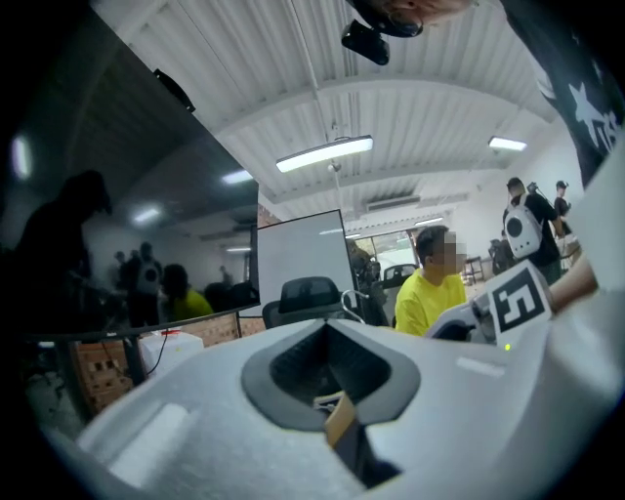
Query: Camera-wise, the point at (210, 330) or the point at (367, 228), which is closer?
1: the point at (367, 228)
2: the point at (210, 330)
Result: 2
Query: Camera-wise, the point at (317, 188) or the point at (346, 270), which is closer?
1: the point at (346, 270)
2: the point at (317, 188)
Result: 1
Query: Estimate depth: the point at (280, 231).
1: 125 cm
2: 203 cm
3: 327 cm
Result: 1
